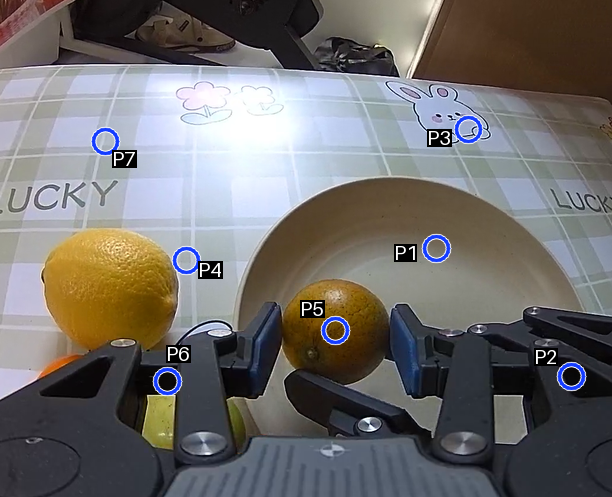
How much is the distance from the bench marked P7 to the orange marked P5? 8.0 inches
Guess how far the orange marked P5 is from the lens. 5.4 inches
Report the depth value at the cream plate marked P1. 9.6 inches
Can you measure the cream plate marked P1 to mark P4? 5.4 inches
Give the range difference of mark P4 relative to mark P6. 4.9 inches
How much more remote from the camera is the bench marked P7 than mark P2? 6.9 inches
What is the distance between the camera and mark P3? 12.7 inches
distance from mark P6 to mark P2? 3.5 inches
